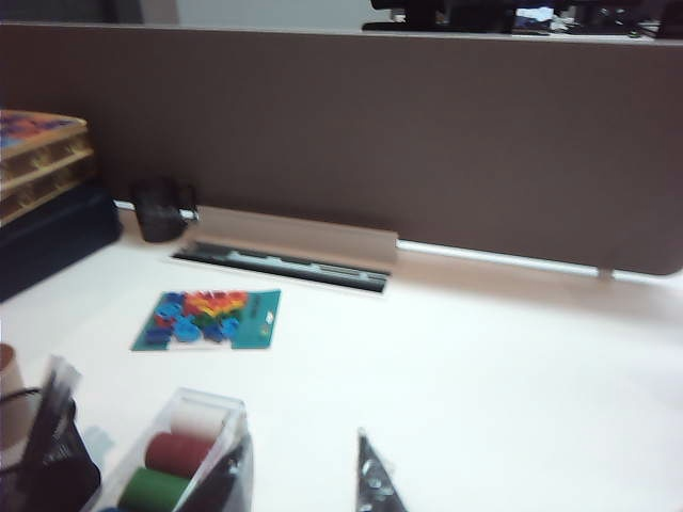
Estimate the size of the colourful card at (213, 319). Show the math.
Physical size ≈ 17.3 cm
Endpoints: (148, 321), (275, 318)
Size in the image = √((275 − 148)² + (321 − 318)²) = 127 px
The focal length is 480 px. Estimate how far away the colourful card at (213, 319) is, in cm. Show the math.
Depth = focal length × physical size / size in the image = 480 × 17.3 / 127 = 65.4 cm
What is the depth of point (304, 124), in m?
0.75
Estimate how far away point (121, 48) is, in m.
0.78
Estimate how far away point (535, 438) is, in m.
0.50
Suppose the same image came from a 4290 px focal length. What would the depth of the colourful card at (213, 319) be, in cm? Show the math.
Depth = focal length × physical size / size in the image = 4290 × 17.3 / 127 = 584.4 cm
